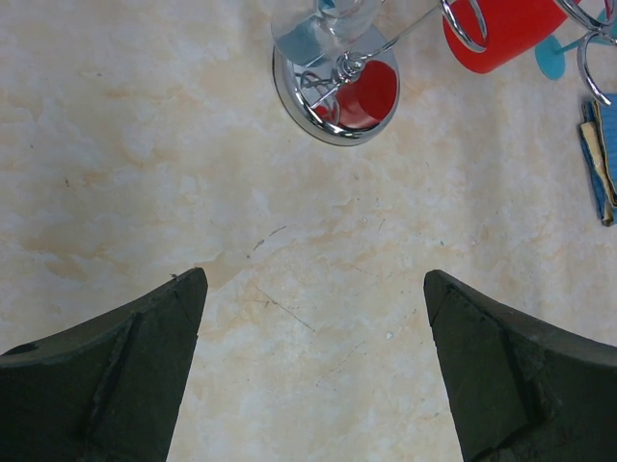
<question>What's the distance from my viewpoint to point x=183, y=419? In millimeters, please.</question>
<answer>311 mm</answer>
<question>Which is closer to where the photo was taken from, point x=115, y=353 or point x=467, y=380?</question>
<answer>point x=115, y=353</answer>
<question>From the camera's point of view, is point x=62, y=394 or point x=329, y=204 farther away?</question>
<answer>point x=329, y=204</answer>
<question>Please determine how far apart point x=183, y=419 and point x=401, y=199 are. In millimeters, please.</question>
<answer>308 mm</answer>
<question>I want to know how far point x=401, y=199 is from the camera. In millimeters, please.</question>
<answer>430 mm</answer>
